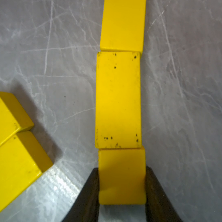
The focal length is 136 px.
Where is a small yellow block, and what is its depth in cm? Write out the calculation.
Pixel: (122, 164)
Opposite edges: (98, 176), (145, 175)
Size in the image = √((145 - 98)² + (176 - 175)²) = 47 px
Real size ≈ 3.0 cm
Depth = focal length × real size / size in the image = 136 × 3.0 / 47 = 8.7 cm
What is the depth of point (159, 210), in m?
0.061
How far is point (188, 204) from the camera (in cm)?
9.8
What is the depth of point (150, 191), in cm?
7.4
